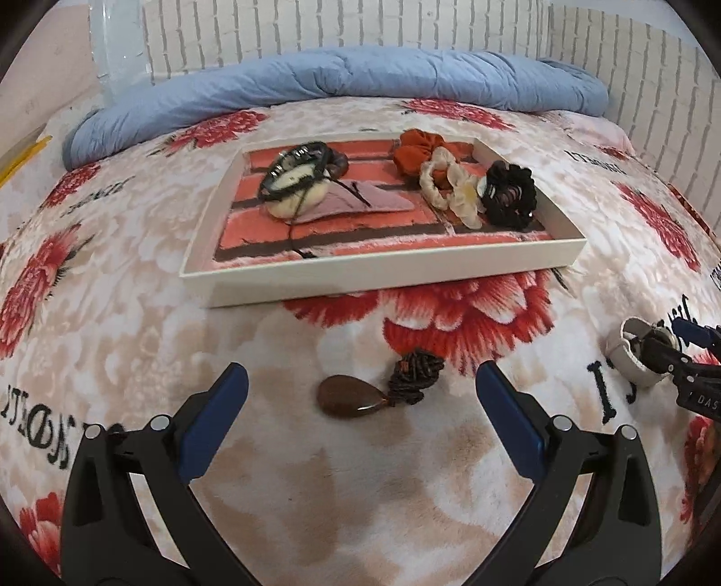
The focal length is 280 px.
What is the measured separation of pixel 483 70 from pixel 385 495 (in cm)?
97.3

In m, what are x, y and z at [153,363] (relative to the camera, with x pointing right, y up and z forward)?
(-0.141, -0.052, 0.146)

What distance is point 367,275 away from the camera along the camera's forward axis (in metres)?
0.176

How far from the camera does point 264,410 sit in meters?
0.136

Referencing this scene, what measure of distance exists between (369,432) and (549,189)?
378mm

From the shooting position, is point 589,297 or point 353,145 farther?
point 353,145

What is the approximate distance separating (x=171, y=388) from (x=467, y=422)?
177 mm

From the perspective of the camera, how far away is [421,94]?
2.044ft

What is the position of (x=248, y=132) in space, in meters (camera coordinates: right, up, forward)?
(-0.217, 0.300, 0.449)

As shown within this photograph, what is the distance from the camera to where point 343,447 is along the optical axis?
0.125 metres

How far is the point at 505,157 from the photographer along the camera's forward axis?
14.54 inches

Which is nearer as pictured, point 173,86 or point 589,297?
point 589,297

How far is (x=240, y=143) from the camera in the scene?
15.95 inches

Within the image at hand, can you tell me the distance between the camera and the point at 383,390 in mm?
146

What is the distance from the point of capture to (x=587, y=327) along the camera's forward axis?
17.0cm

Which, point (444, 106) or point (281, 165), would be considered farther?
point (444, 106)

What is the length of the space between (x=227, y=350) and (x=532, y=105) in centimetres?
100.4

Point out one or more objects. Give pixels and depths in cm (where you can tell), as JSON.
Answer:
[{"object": "dark cord", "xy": [295, 189]}, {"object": "brown teardrop pendant", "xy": [352, 399], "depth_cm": 13.8}, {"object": "orange scrunchie", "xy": [417, 151], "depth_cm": 27.4}, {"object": "black scrunchie", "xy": [512, 194], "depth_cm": 23.2}, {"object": "tray", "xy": [383, 275], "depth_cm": 17.8}, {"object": "pink cloth", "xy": [361, 203], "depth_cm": 23.1}]
